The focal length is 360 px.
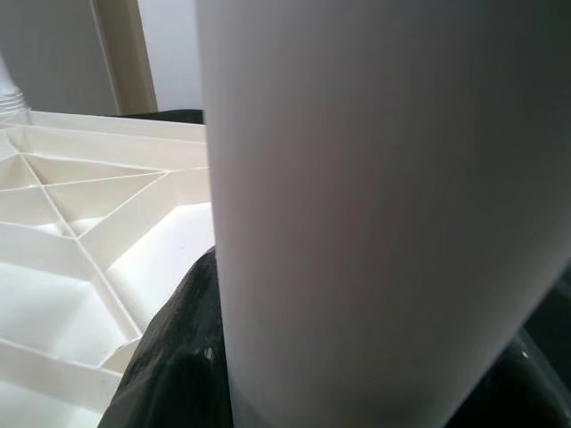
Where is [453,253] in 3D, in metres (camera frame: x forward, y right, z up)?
(0.049, 0.023, -0.006)

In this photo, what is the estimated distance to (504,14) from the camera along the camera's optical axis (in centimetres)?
3.8

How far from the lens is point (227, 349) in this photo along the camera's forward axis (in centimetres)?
6.1

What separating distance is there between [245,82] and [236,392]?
1.98 inches

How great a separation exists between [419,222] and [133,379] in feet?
0.165

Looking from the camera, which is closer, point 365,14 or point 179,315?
point 365,14

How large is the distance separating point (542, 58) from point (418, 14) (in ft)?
0.048

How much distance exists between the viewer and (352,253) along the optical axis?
5.0 centimetres

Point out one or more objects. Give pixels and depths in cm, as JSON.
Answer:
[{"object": "leg", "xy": [375, 215], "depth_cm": 4.7}]

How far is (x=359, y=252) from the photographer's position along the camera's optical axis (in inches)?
1.95

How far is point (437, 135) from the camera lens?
4.2cm

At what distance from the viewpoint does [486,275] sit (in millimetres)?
52

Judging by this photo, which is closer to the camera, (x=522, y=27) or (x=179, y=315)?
(x=522, y=27)

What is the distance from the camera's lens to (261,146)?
0.048 m

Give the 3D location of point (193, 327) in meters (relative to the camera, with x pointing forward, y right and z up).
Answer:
(0.061, -0.016, -0.020)

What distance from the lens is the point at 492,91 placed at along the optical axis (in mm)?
41
